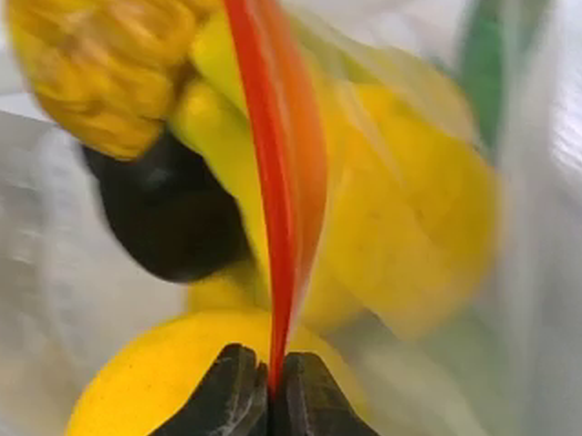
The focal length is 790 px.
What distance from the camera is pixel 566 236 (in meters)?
0.331

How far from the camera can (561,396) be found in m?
0.321

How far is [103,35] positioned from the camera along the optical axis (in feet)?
0.530

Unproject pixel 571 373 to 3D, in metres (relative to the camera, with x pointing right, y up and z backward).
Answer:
(0.116, -0.064, -0.321)

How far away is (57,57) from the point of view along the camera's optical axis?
0.535 feet

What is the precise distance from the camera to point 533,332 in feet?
1.081

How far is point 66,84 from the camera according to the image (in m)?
0.163

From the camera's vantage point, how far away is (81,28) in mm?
161

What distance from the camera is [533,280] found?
332 mm

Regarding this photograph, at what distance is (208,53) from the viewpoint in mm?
159
